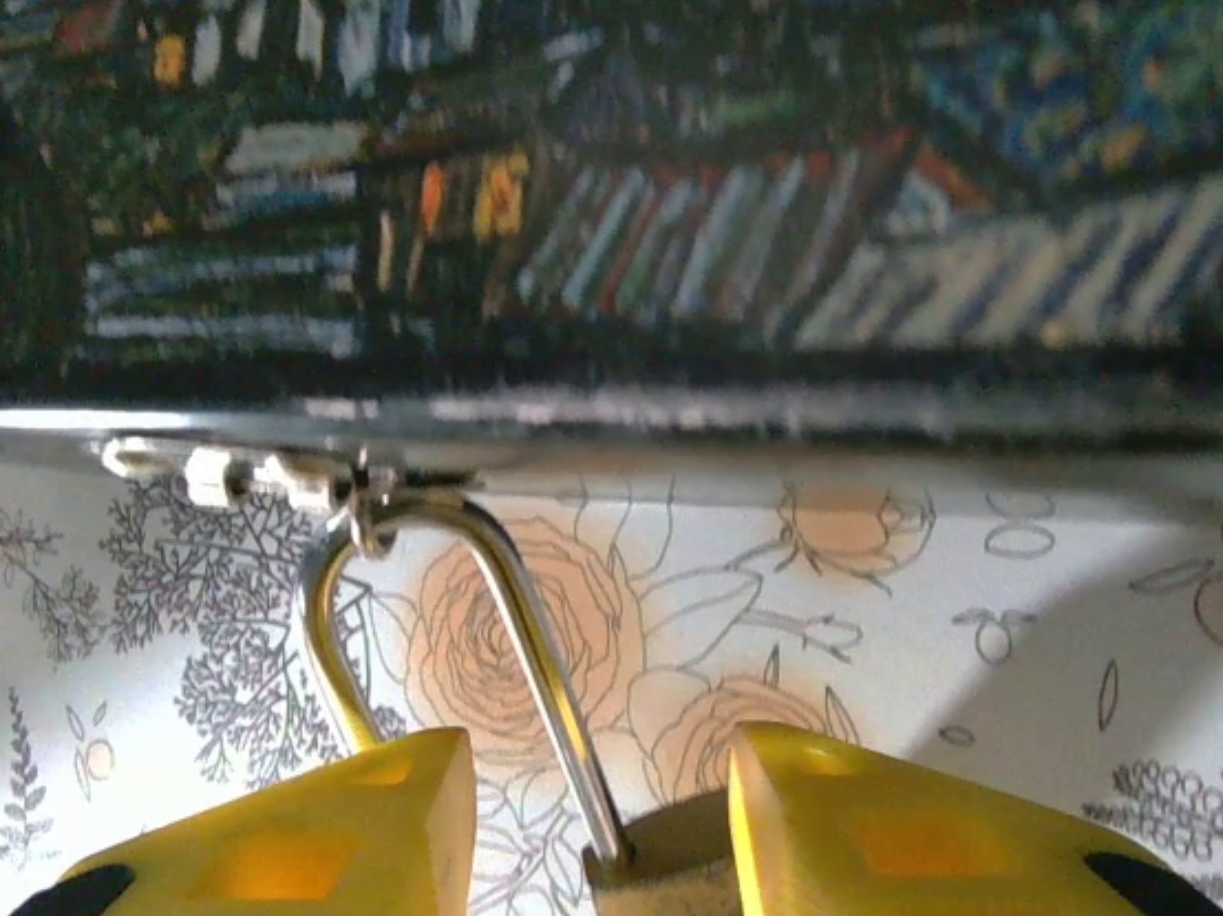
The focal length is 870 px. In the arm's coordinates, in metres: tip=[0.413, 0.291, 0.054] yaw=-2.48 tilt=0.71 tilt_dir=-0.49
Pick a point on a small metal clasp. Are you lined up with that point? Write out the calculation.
Small metal clasp: at (301, 480)
Spot straight below the gripper: (683, 725)
Gap right in the picture ≈ -0.016 m
Gap up in the picture ≈ 0.027 m
Picture right, in the arm's axes = (cos(yaw), sin(yaw)) = (cos(-2.48), sin(-2.48)) = (-0.789, -0.614)
Picture up, in the arm's axes = (-sin(yaw), cos(yaw)) = (0.614, -0.789)
Move = gap right × picture right + gap up × picture up = -0.016 × (-0.789, -0.614) + 0.027 × (0.614, -0.789) = (0.029, -0.011) m
New position = tip + move = (0.413, 0.291) + (0.029, -0.011) = (0.442, 0.280) m
Length of the move = √(0.029² + (-0.011)²) = 0.031 m
Lined up (within 0.02 m)? 0.031 ≥ 0.02, so no
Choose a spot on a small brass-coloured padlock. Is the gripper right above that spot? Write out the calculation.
Small brass-coloured padlock: at (667, 881)
Spot straight below the gripper: (683, 725)
Gap right in the picture ≈ 0.003 m
Gap up in the picture ≈ -0.015 m
Picture right, in the arm's axes = (cos(yaw), sin(yaw)) = (cos(-2.48), sin(-2.48)) = (-0.789, -0.614)
Picture up, in the arm's axes = (-sin(yaw), cos(yaw)) = (0.614, -0.789)
Move = gap right × picture right + gap up × picture up = 0.003 × (-0.789, -0.614) + (-0.015) × (0.614, -0.789) = (-0.012, 0.010) m
New position = tip + move = (0.413, 0.291) + (-0.012, 0.010) = (0.401, 0.301) m
Length of the move = √((-0.012)² + 0.010²) = 0.016 m
Lined up (within 0.02 m)? 0.016 < 0.02, so yes
